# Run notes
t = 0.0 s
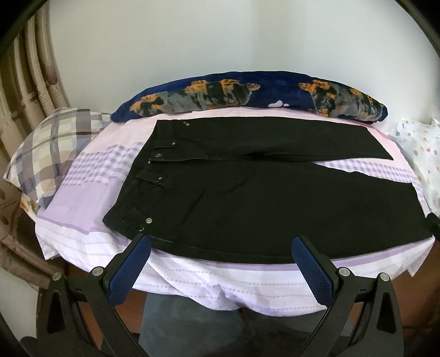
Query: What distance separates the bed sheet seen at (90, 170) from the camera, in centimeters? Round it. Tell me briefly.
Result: Roughly 36 centimetres from the viewpoint.
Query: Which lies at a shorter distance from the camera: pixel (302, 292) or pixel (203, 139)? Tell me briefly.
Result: It looks like pixel (302, 292) is nearer.
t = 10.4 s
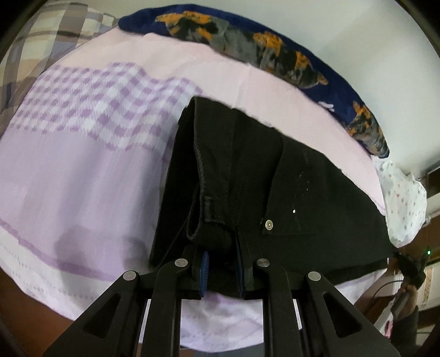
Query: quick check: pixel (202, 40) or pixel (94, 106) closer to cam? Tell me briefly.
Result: The closer one is pixel (94, 106).
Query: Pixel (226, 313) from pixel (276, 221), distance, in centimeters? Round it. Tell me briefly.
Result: I'd say 10 centimetres.
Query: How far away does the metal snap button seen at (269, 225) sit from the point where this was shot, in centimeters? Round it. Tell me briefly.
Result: It's 14 centimetres away.
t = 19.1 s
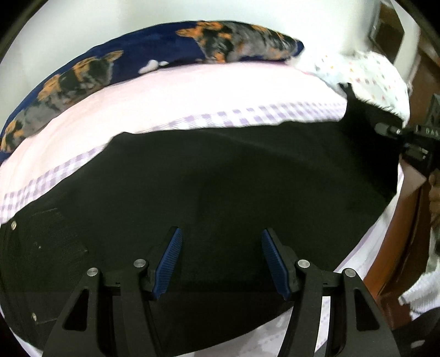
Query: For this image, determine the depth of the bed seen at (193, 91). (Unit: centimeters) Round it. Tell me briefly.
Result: It's about 28 centimetres away.
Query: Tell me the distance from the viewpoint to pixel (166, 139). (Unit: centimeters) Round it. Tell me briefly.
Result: 18 centimetres or so.
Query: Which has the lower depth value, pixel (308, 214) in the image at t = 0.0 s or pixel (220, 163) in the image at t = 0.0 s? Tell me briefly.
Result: Closer: pixel (308, 214) in the image at t = 0.0 s
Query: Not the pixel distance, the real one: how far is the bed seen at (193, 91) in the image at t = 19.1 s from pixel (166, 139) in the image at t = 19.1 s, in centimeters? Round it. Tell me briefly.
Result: approx 17 centimetres
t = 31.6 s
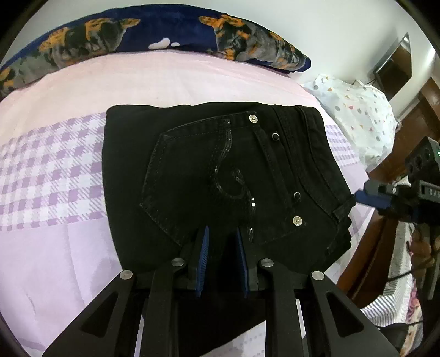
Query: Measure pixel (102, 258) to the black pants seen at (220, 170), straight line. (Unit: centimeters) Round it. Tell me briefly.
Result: ~13 centimetres
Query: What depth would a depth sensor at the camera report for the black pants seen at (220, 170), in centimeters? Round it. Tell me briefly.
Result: It's about 15 centimetres away.
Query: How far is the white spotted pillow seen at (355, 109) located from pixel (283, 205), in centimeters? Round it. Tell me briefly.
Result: Approximately 95 centimetres.
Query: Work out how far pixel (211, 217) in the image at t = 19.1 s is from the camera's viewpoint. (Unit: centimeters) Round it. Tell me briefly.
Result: Roughly 14 centimetres.
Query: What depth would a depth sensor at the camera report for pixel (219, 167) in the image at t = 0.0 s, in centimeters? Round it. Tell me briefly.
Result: Its depth is about 32 centimetres.
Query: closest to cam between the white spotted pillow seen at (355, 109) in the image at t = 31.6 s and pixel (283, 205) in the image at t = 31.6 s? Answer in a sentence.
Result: The closer one is pixel (283, 205) in the image at t = 31.6 s.
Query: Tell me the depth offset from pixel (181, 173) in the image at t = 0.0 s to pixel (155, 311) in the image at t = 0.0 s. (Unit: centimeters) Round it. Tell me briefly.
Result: Estimated -14 centimetres.
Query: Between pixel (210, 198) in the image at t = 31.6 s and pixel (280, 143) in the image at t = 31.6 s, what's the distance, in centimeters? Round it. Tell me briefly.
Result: approx 10 centimetres
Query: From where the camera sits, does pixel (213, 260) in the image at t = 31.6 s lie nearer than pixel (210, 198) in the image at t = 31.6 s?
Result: Yep.
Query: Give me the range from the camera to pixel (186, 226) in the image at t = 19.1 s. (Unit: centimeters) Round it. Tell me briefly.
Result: Somewhere near 13 centimetres.
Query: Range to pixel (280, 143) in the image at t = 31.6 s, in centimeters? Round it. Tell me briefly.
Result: Depth: 17 centimetres.
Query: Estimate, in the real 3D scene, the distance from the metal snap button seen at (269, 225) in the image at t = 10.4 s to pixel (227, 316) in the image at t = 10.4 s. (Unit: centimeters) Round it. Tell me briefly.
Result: Just about 10 centimetres.
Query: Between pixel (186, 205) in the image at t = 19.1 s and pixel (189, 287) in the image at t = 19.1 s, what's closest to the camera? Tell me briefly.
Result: Pixel (189, 287) in the image at t = 19.1 s, I think.
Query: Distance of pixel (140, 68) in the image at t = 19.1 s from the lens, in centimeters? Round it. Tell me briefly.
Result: 29 centimetres from the camera.
